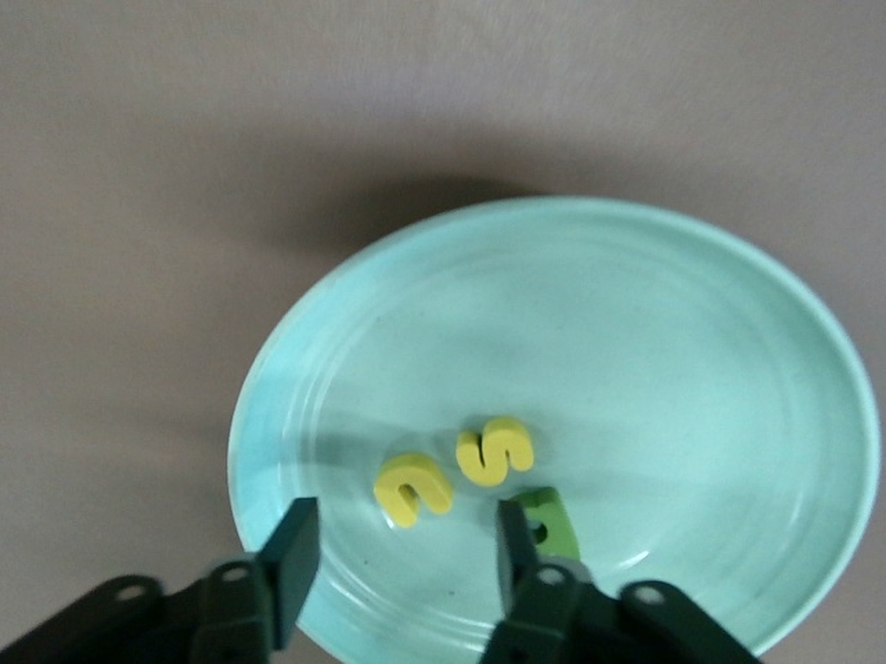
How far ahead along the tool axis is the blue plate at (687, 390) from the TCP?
Roughly 0.013m
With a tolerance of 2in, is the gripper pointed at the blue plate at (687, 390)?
No
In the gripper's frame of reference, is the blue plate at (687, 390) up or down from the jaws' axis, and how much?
0.040m up
